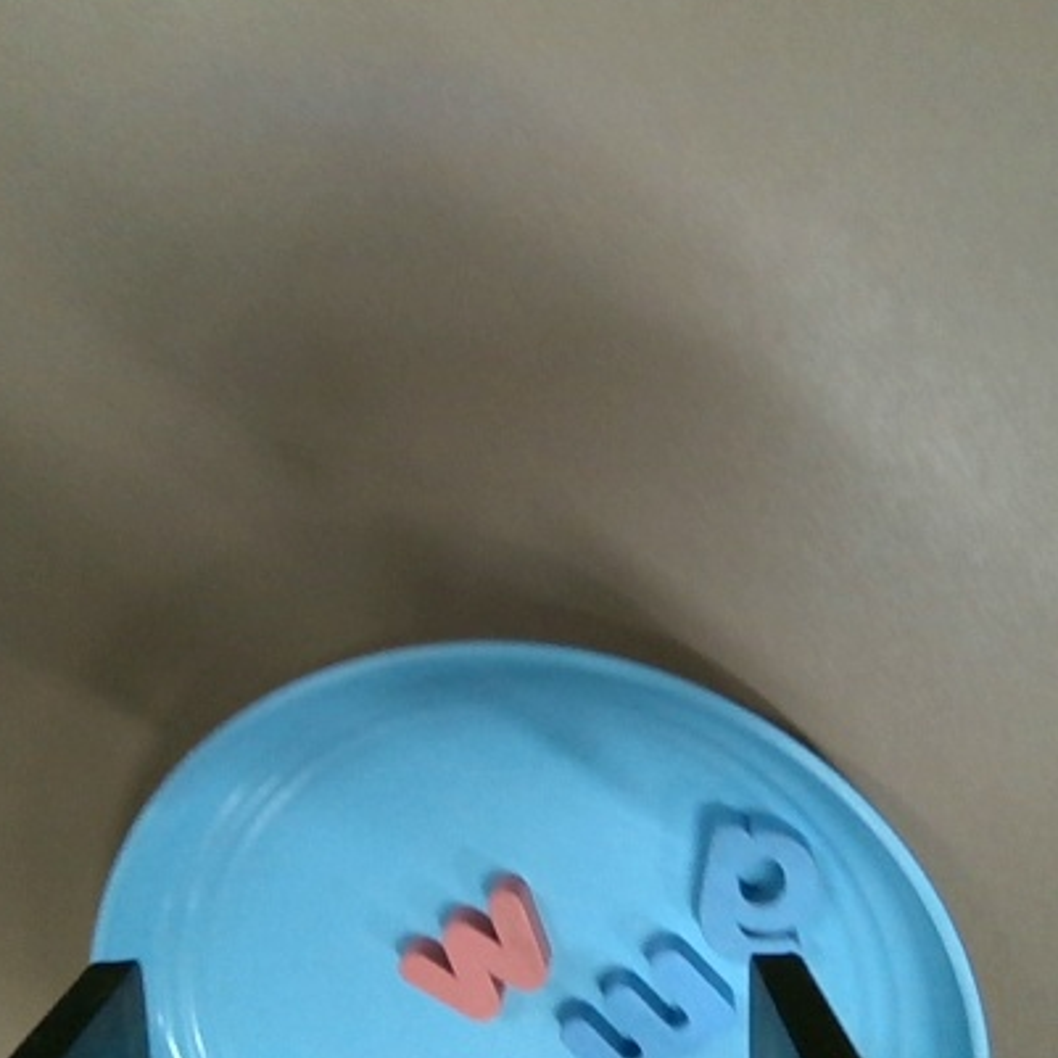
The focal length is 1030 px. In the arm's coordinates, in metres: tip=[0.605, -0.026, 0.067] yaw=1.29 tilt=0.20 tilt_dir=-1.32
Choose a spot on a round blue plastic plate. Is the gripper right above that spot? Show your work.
Round blue plastic plate: pixel (304, 861)
Going straight down, the gripper lands at: (516, 803)
Error right in the image ≈ -0.051 m
Error up in the image ≈ -0.017 m
Image right, in the arm's axes = (cos(yaw), sin(yaw)) = (cos(1.29), sin(1.29)) = (0.277, 0.961)
Image up, in the arm's axes = (-sin(yaw), cos(yaw)) = (-0.961, 0.277)
Move = error right * image right + error up * image up = -0.051 * (0.277, 0.961) + (-0.017) * (-0.961, 0.277) = (0.002, -0.054) m
Goal = tip + move = (0.605, -0.026) + (0.002, -0.054) = (0.607, -0.080) m
Length of the move = sqrt(0.002^2 + (-0.054)^2) = 0.054 m
Lined up (within 0.02 m)? 0.054 >= 0.02, so no
